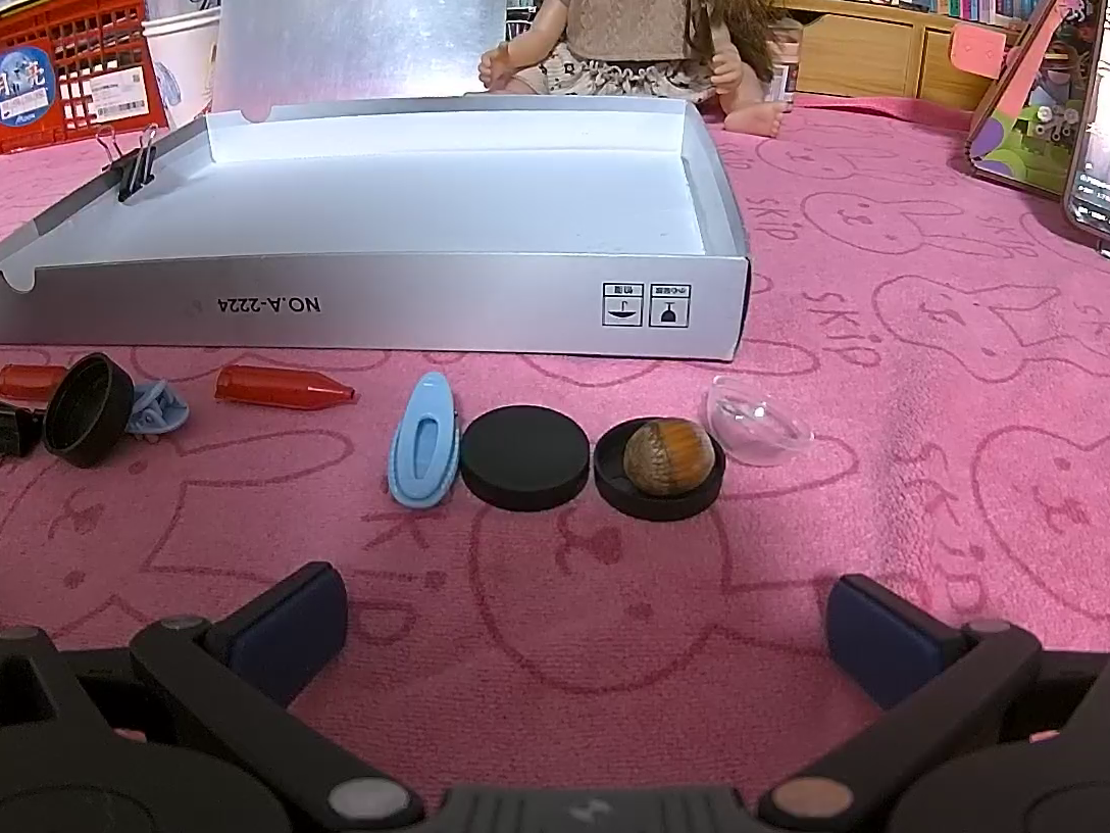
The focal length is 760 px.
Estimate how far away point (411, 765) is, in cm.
12.8
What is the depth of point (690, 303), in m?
0.228
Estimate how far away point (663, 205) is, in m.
0.349
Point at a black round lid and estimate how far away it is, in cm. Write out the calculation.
Position in the image: (525, 458)
Edge pixels: (460, 458), (589, 458)
Apparent span = 589 − 460 = 129 px
Physical span ≈ 3.2 cm
Distance = focal length × physical span ÷ apparent span = 760 × 3.2 ÷ 129 = 18.9 cm
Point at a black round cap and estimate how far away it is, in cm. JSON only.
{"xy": [89, 407], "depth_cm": 19.3}
